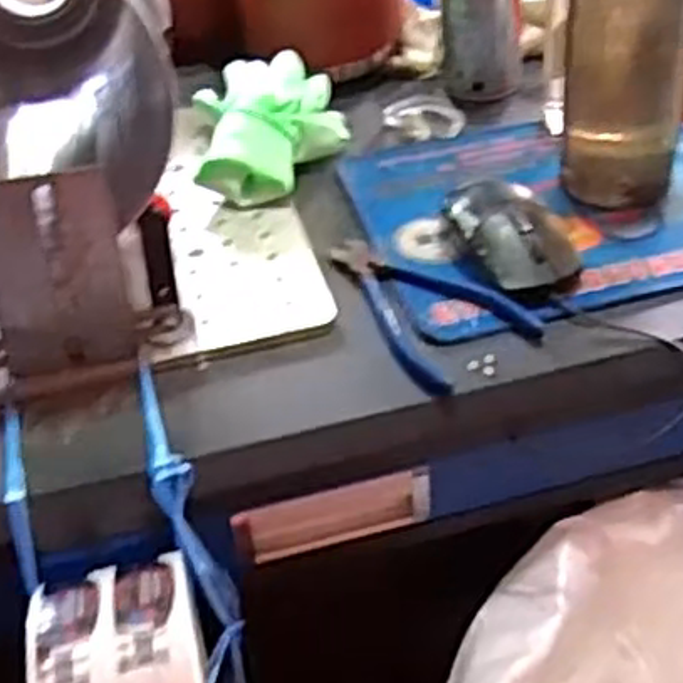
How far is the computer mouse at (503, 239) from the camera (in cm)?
64.5
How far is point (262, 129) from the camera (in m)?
0.724
